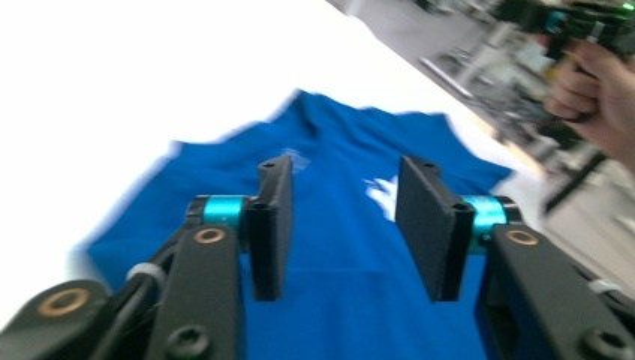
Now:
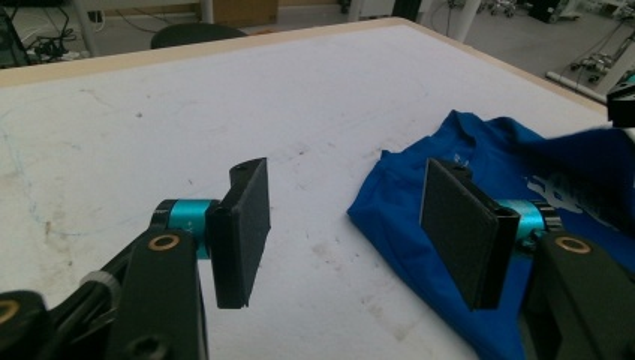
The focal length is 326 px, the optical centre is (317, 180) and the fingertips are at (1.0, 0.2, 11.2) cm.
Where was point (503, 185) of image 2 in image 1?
[342, 189]
